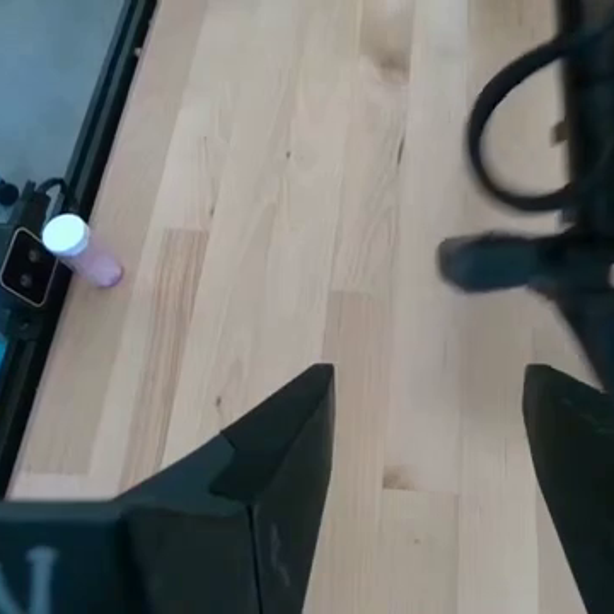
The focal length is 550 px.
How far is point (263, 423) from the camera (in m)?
0.080
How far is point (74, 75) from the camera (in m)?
1.613
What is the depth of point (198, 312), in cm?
38.6
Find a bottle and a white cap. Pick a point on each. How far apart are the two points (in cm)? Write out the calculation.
Bottle: pixel (91, 261), depth ≈ 36.0 cm
White cap: pixel (63, 231), depth ≈ 34.0 cm
Difference across the image ≈ 1.9 cm
Depth difference = 36.0 - 34.0 = 2.0 cm
Total distance = √(difference across the image² + depth difference²) = √(1.9² + 2.0²) = 2.8 cm
